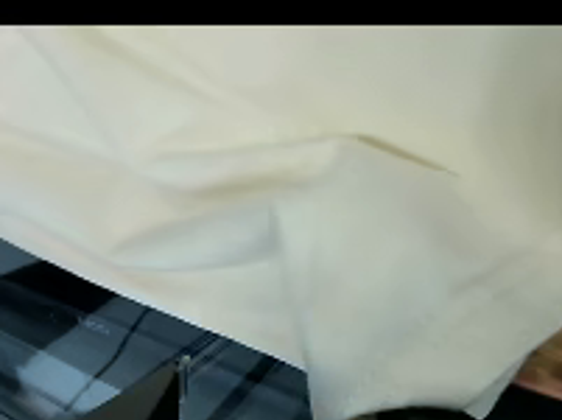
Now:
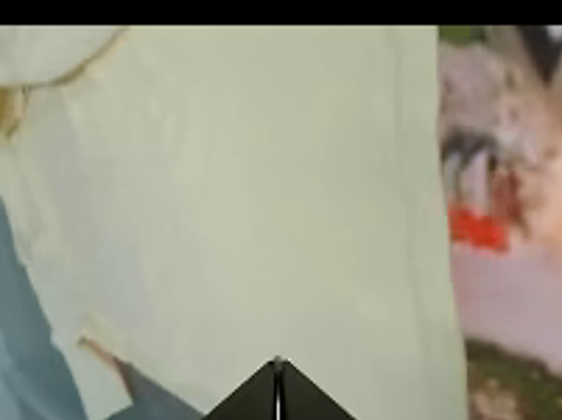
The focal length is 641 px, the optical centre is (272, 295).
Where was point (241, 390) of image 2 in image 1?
on the gripper
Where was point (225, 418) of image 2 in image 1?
on the gripper
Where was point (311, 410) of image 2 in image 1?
on the gripper
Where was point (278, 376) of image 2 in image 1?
on the gripper
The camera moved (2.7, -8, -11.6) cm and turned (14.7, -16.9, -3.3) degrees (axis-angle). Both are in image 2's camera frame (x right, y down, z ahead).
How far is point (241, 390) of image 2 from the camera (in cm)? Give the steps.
Same point in image 1: it moves with the camera, so can't triangulate
Estimated depth ≈ 17.5 cm
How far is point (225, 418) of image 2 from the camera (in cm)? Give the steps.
Same point in image 1: it moves with the camera, so can't triangulate
Estimated depth ≈ 15.5 cm
